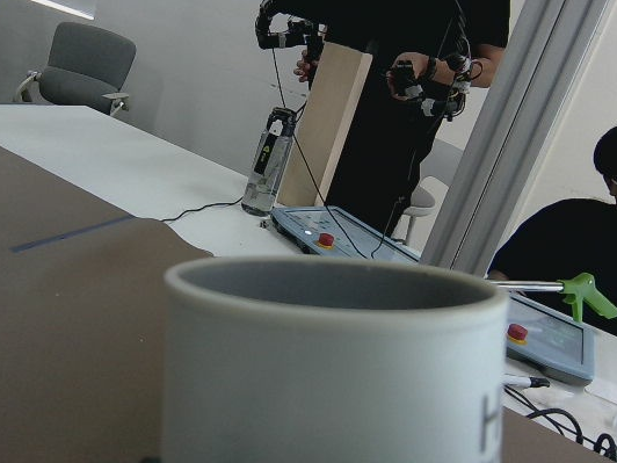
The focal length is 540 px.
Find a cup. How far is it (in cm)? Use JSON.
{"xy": [305, 359], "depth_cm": 11.1}
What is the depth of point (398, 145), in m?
1.519
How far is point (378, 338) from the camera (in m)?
0.111
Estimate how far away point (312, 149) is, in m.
1.256
